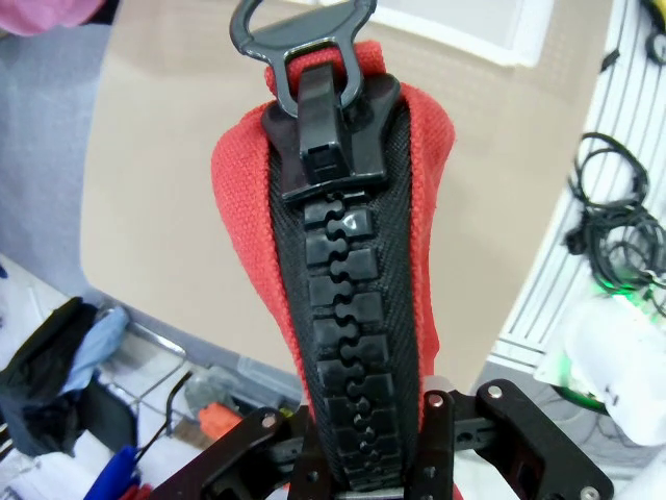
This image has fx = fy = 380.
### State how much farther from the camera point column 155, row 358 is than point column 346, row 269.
1.69 m

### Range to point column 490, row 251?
0.39 m

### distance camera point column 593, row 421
1.39 m

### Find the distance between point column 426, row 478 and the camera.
0.07 m

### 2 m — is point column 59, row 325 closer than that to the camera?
Yes

